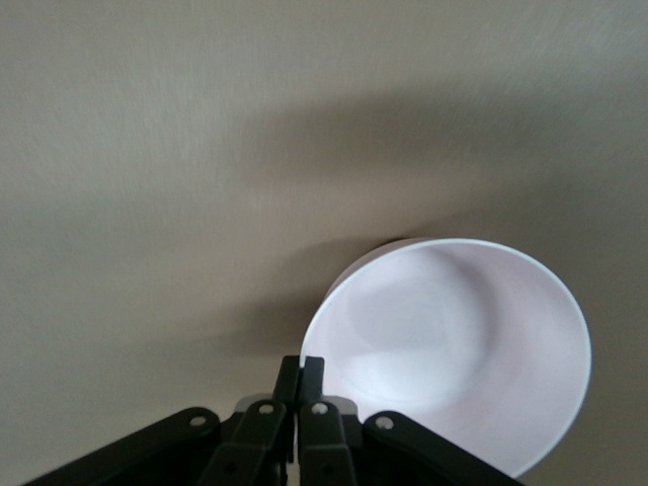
How much farther from the viewer is pixel (620, 166) than pixel (98, 465) (millimeters)?
Answer: 76
Range to pixel (462, 416) (millimeters)?
Answer: 186
How far is pixel (576, 382) from pixel (98, 465) (millimeters)?
Answer: 165
which is deeper pixel (408, 159) or pixel (620, 442)
Answer: pixel (620, 442)
Check whether the distance from the camera to pixel (576, 382) exceeds 240 millimeters. Answer yes or no.
Answer: No
Give an estimate of the distance between pixel (462, 416) and pixel (620, 166). Report lengths in millimeters.
Answer: 134
What is the distance between the camera and pixel (237, 255) (millimeters)?
Answer: 179
Give the 3D distance separating pixel (620, 442) and pixel (237, 255). Report lengths in millimeters.
Answer: 223
